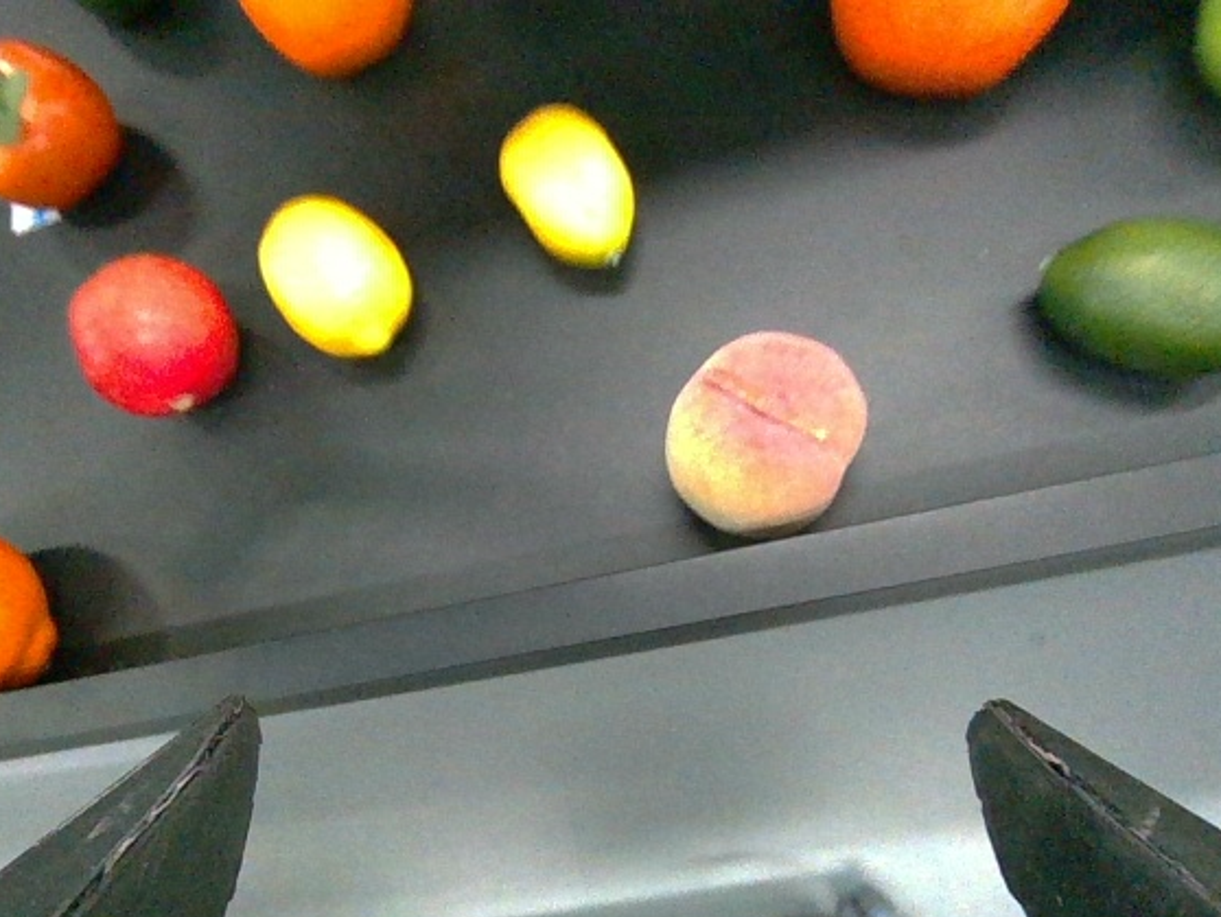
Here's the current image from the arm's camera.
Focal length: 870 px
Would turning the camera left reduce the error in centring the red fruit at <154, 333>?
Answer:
Yes
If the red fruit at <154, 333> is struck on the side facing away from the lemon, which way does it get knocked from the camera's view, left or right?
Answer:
Right
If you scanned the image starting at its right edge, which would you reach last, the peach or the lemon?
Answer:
The lemon
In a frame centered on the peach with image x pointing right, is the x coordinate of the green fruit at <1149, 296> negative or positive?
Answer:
Positive
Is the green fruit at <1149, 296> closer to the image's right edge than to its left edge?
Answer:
Yes
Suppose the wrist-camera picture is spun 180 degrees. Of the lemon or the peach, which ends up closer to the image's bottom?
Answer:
The lemon
